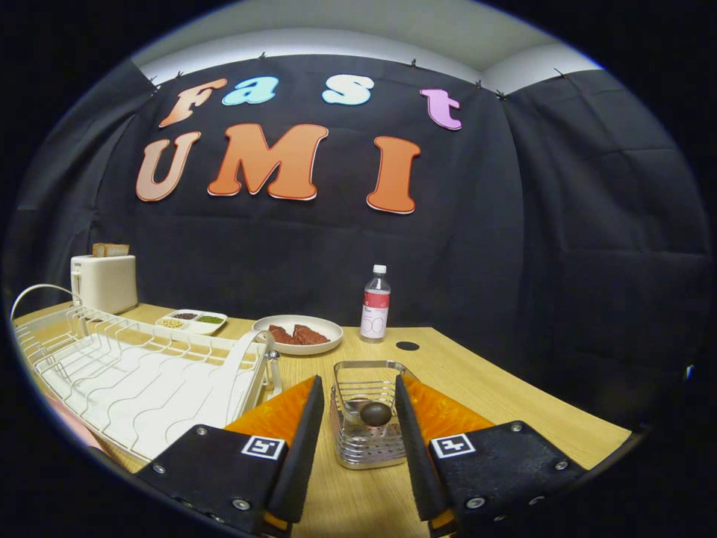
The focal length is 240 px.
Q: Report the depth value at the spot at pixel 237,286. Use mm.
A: 639
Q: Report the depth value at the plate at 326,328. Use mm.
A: 526
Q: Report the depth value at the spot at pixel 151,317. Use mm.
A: 429
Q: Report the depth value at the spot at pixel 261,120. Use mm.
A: 624
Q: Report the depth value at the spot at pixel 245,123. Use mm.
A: 615
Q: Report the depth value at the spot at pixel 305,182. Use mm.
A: 654
